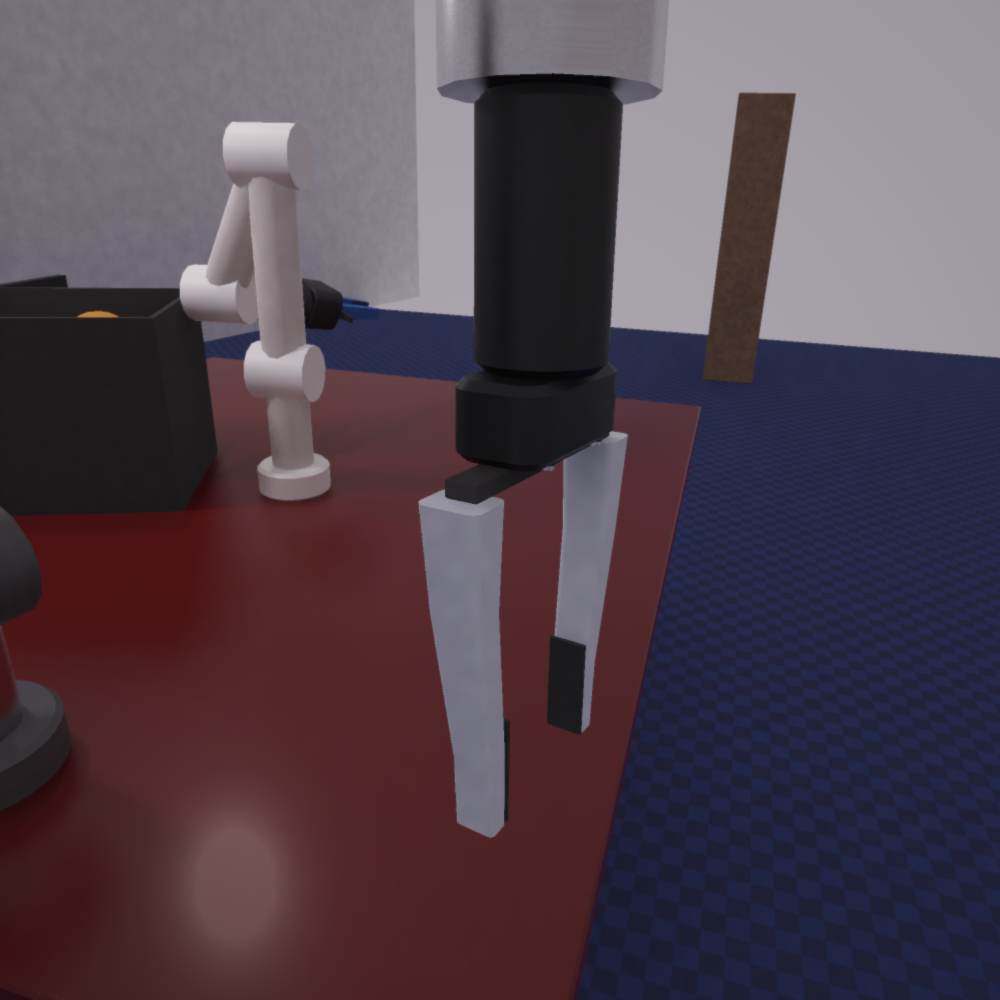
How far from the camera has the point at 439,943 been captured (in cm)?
42.1

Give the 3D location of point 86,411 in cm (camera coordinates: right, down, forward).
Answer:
(-44.4, -9.5, 85.4)

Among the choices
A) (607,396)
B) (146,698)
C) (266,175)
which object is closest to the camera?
(607,396)

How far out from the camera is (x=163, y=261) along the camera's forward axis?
4.161 meters

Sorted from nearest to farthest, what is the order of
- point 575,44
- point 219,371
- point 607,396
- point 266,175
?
point 575,44 < point 607,396 < point 266,175 < point 219,371

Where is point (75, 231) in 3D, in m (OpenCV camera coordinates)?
(-1.994, -1.261, 3.737)

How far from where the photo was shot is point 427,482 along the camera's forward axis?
100.9 centimetres

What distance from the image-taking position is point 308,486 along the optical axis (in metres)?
0.941

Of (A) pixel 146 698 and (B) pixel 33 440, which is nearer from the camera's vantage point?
(A) pixel 146 698

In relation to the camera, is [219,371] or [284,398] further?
[219,371]

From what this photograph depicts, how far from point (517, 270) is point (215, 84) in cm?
473.6

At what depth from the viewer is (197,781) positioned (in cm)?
52.4

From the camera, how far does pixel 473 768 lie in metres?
0.258

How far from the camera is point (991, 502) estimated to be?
2.602 metres

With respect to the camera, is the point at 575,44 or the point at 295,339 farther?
the point at 295,339

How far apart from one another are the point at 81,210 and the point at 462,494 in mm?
4246

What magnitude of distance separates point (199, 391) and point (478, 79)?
88.3 centimetres

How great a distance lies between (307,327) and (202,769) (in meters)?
0.656

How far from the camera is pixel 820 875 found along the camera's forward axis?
1.225 metres

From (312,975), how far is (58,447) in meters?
0.672

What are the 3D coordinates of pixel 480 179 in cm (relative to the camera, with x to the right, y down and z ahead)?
(-0.5, -9.0, 22.4)

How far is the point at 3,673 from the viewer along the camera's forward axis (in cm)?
50.1

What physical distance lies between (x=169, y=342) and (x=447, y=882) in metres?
0.668
